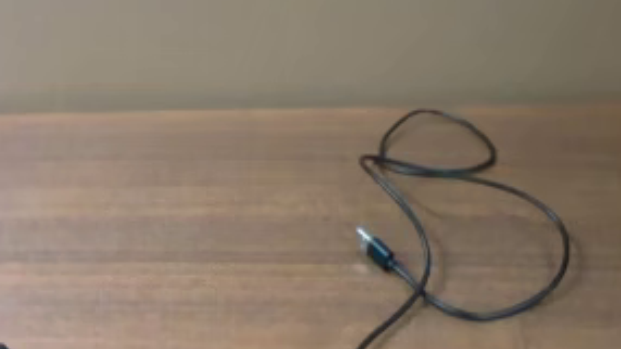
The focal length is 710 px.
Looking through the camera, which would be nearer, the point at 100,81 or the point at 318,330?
the point at 318,330

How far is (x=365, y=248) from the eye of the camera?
44.0 centimetres

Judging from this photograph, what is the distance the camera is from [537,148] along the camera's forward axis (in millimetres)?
534

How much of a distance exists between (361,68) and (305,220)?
20.4 centimetres

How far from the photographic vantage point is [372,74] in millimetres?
631

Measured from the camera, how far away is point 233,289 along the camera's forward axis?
41.8 cm

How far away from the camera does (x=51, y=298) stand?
1.397ft

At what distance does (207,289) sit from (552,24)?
1.226 feet

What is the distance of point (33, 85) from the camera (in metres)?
0.671

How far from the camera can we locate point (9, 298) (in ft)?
1.409

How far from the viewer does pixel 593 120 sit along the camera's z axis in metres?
0.567

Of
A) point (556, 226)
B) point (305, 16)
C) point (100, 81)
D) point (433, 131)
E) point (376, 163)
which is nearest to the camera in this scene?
point (556, 226)

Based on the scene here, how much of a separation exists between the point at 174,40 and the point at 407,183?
0.263 metres

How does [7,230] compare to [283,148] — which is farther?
[283,148]

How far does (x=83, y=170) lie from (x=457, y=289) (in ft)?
1.023

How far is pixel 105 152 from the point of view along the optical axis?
1.918 feet

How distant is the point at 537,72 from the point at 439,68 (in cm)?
8.8

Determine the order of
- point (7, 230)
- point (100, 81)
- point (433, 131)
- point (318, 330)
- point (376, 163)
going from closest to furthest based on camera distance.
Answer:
point (318, 330) < point (7, 230) < point (376, 163) < point (433, 131) < point (100, 81)

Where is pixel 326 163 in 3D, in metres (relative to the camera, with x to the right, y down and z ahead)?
(0.014, -0.009, 0.540)

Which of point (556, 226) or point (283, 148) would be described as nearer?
point (556, 226)

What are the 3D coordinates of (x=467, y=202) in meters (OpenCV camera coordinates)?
(0.108, 0.019, 0.475)

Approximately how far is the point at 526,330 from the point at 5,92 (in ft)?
1.738

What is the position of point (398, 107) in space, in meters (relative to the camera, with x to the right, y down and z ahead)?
(0.079, -0.060, 0.619)
